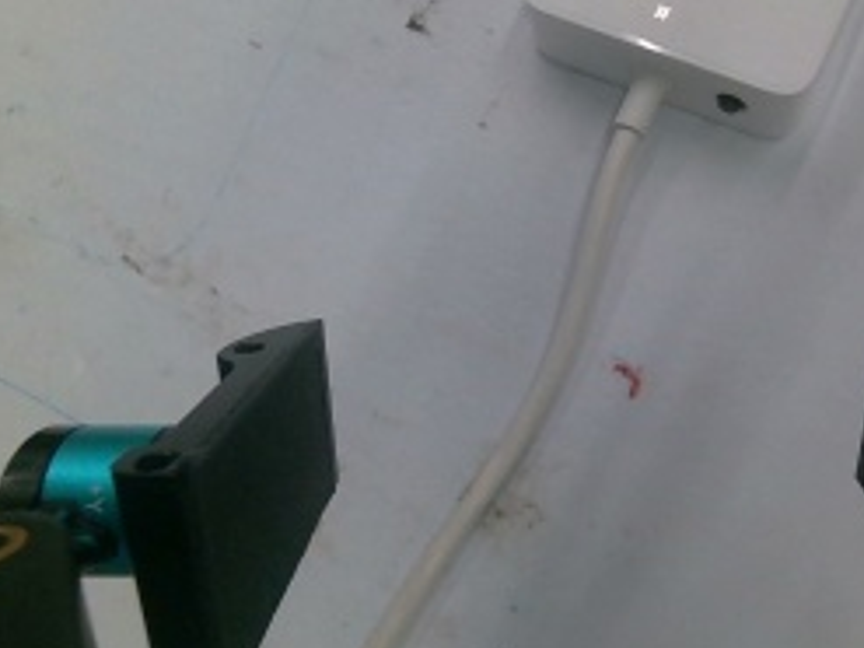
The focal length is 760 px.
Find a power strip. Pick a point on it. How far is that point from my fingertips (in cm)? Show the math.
Where the fingertips would meet: pixel (596, 411), depth ≈ 11.4 cm
Power strip: pixel (715, 15), depth ≈ 20.4 cm
Ahead = object depth − fingertip depth = 20.4 − 11.4 = 9.0 cm
Right of the fingertips ≈ 4.0 cm
Down from the fingertips ≈ -10.1 cm
Total distance = √(ahead² + right² + down²) = √(9.0² + 4.0² + (-10.1)²) = 14.1 cm
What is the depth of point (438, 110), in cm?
24.6
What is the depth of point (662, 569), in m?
0.220
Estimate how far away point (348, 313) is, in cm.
24.5
